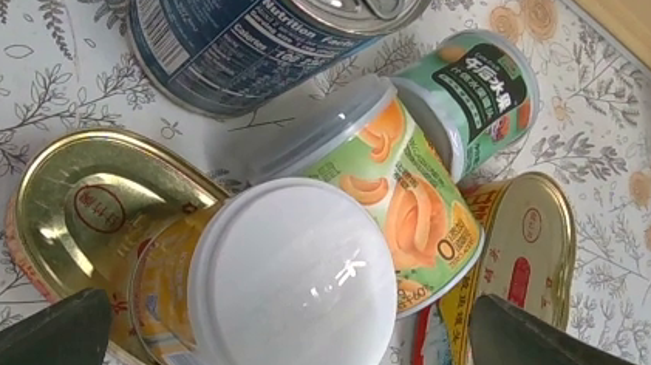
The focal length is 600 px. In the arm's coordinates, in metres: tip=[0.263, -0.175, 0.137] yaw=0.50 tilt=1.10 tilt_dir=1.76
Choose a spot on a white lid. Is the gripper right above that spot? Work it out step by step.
White lid: pixel (291, 283)
Where the gripper would land: (258, 304)
Error right in the picture: about 0.010 m
Error up in the picture: about 0.006 m
Picture right, in the arm's axes = (cos(yaw), sin(yaw)) = (cos(0.50), sin(0.50)) = (0.878, 0.479)
Picture up, in the arm's axes = (-sin(yaw), cos(yaw)) = (-0.479, 0.878)
Move = error right * picture right + error up * picture up = 0.010 * (0.878, 0.479) + 0.006 * (-0.479, 0.878) = (0.006, 0.010) m
Goal = tip + move = (0.263, -0.175) + (0.006, 0.010) = (0.269, -0.165) m
Length of the move = sqrt(0.006^2 + 0.010^2) = 0.012 m
Lined up (within 0.02 m)? 0.012 < 0.02, so yes
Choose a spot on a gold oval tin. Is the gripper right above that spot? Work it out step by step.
Gold oval tin: pixel (102, 189)
Where the gripper would land: (258, 304)
Error right in the picture: about -0.024 m
Error up in the picture: about 0.042 m
Picture right, in the arm's axes = (cos(yaw), sin(yaw)) = (cos(0.50), sin(0.50)) = (0.878, 0.479)
Picture up, in the arm's axes = (-sin(yaw), cos(yaw)) = (-0.479, 0.878)
Move = error right * picture right + error up * picture up = -0.024 * (0.878, 0.479) + 0.042 * (-0.479, 0.878) = (-0.041, 0.025) m
Goal = tip + move = (0.263, -0.175) + (-0.041, 0.025) = (0.222, -0.150) m
Length of the move = sqrt((-0.041)^2 + 0.025^2) = 0.048 m
Lined up (within 0.02 m)? 0.048 >= 0.02, so no
